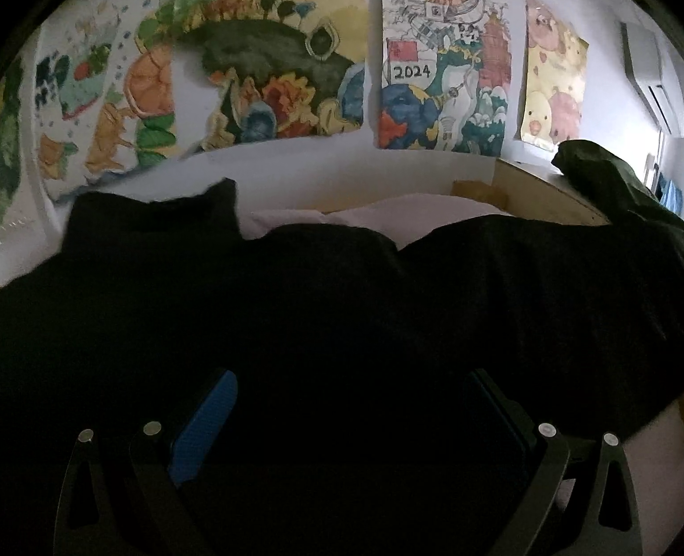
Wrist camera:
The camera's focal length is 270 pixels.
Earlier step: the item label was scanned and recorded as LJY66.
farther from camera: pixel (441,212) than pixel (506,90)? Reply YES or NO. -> NO.
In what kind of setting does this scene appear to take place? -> The scene appears to be an indoor room with pale walls.
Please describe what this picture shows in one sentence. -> A large piece of black fabric fills most of the view in front of the gripper's fingers, with colourful illustrated posters on the wall behind it and a wall-mounted unit at the upper right.
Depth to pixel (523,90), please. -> 33.9 cm.
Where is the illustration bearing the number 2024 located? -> On the wall behind the black fabric
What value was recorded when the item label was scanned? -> The recorded label value was LJY66.
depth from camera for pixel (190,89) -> 24.7 cm.
